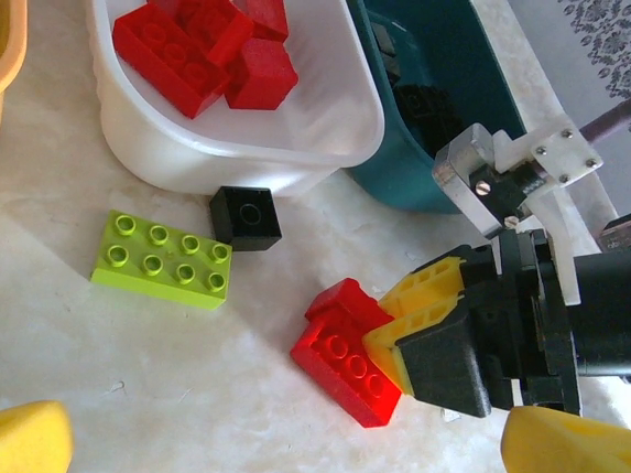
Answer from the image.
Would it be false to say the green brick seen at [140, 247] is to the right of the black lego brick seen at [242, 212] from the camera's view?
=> yes
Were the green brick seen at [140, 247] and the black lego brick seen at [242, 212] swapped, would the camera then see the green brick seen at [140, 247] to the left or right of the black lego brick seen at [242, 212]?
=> right
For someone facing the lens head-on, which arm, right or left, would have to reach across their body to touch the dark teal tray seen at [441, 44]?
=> right
